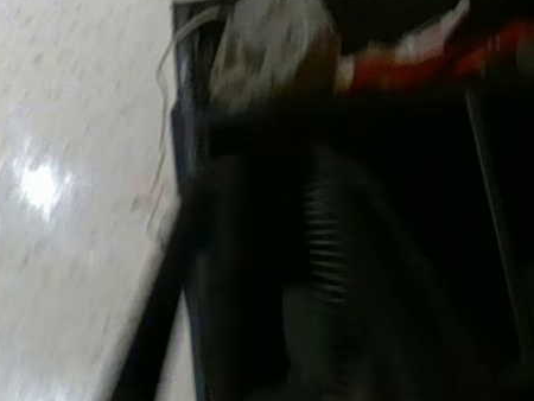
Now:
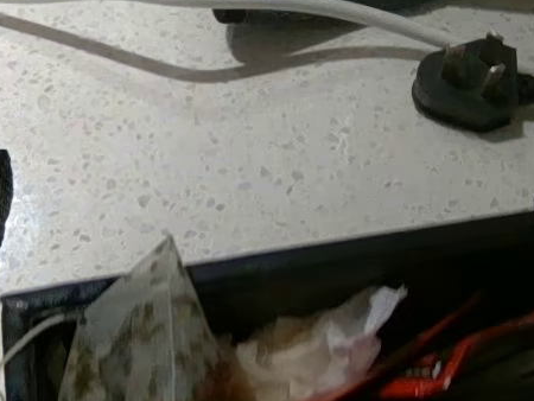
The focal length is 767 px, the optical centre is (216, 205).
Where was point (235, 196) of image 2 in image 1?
hidden
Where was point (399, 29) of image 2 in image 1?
out of view
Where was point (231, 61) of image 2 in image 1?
out of view
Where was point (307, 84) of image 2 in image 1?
out of view
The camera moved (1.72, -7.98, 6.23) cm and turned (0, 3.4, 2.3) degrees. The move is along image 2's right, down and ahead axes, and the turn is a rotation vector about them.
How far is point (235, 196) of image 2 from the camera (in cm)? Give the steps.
In image 1: hidden, so can't triangulate
Depth: about 28.8 cm
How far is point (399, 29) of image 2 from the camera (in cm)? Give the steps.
In image 1: out of view, so can't triangulate
Depth: about 31.4 cm
